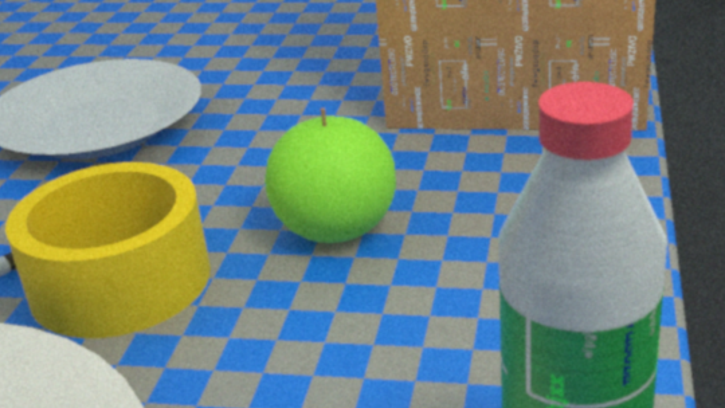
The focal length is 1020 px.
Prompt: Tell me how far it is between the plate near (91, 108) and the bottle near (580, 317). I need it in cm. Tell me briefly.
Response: roughly 51.1 centimetres

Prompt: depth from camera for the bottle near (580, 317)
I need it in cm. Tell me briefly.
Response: 33.2 centimetres from the camera.

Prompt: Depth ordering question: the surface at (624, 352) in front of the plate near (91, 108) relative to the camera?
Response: Yes

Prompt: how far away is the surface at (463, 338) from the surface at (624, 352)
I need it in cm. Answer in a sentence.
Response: I get 16.4 centimetres.

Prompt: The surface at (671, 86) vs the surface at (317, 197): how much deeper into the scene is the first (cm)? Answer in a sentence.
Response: It's 221.6 centimetres farther away.

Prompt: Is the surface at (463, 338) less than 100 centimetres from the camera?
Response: Yes

